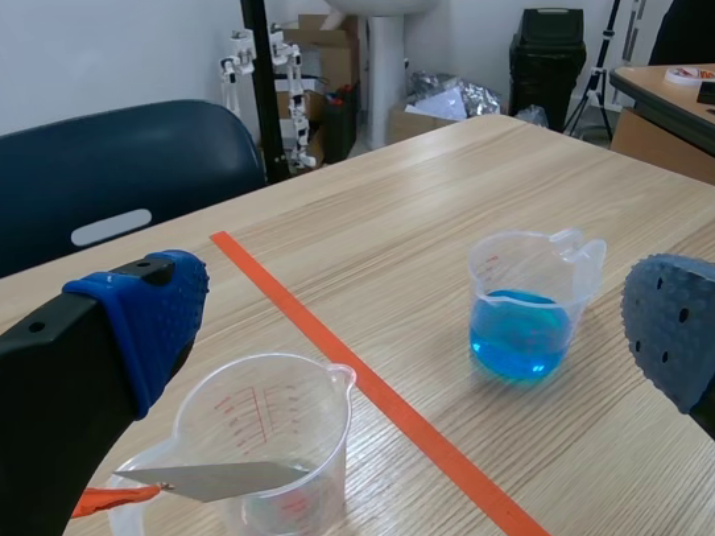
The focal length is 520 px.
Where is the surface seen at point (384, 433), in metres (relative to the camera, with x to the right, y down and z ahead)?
(0.019, 0.116, 0.361)

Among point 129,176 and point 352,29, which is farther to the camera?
point 352,29

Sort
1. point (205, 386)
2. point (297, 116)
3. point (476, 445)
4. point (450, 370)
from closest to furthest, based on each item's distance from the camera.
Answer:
point (205, 386) → point (476, 445) → point (450, 370) → point (297, 116)

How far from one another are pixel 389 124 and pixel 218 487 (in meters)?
2.481

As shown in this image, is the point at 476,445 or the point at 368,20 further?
the point at 368,20

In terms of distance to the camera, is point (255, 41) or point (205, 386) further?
point (255, 41)

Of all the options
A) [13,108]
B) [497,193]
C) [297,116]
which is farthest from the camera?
[297,116]

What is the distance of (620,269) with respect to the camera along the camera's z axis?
50.8 cm

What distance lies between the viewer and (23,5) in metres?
1.108

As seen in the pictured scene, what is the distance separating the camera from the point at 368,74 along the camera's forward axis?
2625mm

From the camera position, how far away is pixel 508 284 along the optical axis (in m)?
0.433

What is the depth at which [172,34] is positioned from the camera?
1.632 metres

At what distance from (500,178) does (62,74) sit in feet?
3.557

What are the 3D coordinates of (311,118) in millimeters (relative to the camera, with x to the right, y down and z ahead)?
(-213, -703, 2459)

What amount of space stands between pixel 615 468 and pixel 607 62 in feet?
8.309

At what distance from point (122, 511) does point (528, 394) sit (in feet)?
0.918

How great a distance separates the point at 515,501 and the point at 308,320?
0.226 metres

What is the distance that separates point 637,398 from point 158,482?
0.337 m

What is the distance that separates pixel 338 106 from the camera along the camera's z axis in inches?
96.94

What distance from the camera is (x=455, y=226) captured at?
0.584m

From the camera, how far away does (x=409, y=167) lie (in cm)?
71.4

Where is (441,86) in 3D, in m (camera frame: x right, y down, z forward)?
(0.407, -0.881, 2.533)

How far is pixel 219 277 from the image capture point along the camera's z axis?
0.518m
